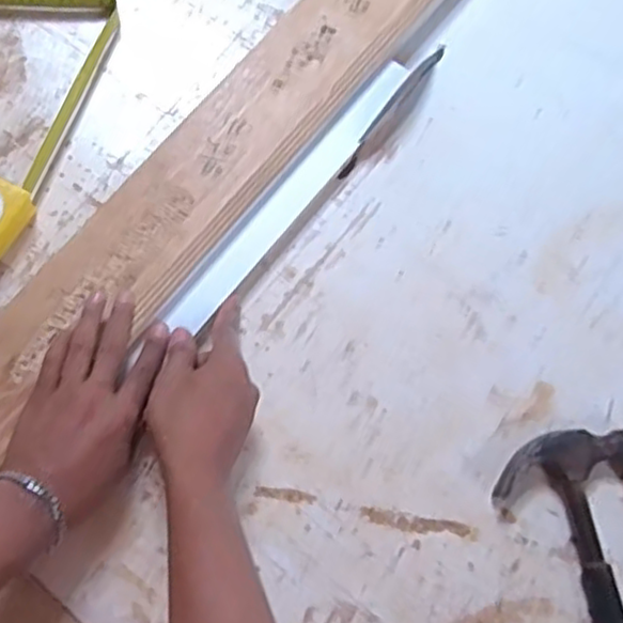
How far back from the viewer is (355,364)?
0.616 meters

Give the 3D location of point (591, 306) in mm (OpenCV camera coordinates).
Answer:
(222, -7, 657)

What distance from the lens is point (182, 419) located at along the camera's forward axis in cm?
50.3

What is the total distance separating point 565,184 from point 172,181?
0.345 meters

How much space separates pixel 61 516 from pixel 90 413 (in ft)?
0.240

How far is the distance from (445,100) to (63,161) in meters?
0.356

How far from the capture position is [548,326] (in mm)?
647

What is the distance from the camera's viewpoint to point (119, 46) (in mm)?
684

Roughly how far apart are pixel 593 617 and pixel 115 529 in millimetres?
351

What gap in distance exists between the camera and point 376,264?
64.6 cm

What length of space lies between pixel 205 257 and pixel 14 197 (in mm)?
171

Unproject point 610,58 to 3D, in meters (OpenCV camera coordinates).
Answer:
(0.268, -0.237, 0.732)

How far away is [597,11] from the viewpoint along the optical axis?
0.743 meters

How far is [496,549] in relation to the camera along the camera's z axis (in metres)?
0.586

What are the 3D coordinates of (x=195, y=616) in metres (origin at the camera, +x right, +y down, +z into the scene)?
(-0.069, 0.170, 0.413)

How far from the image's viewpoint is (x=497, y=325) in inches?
25.26

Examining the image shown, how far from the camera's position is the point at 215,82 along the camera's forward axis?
2.228 feet
